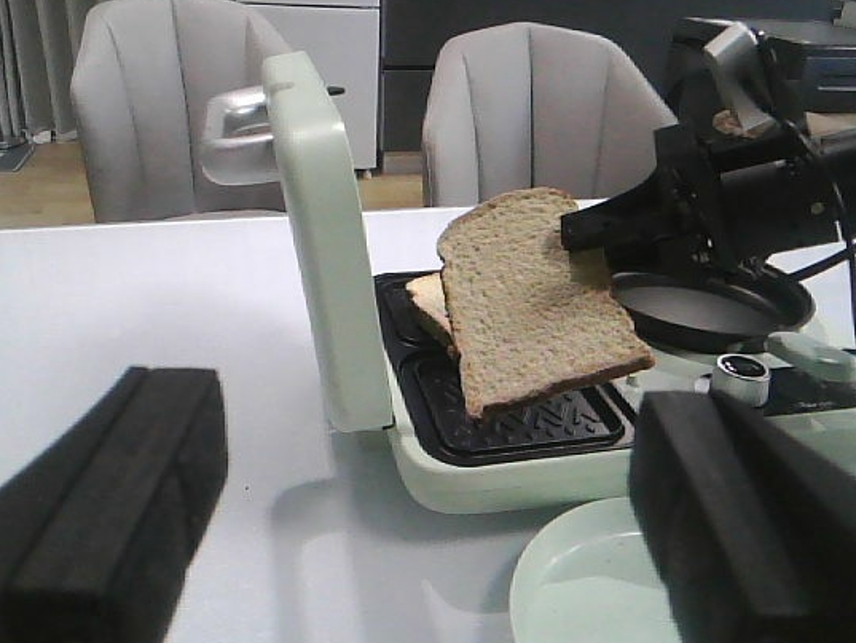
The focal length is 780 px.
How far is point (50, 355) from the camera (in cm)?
61.4
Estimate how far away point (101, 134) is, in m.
1.50
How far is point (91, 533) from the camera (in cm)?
7.2
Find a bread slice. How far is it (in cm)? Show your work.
Pixel: (539, 324)
Edges: (449, 317), (607, 272)
Span in the image = √((607 - 449)² + (317 - 272)²) = 164 px
Real span ≈ 9.4 cm
Depth = focal length × real span / span in the image = 780 × 9.4 / 164 = 44.7 cm
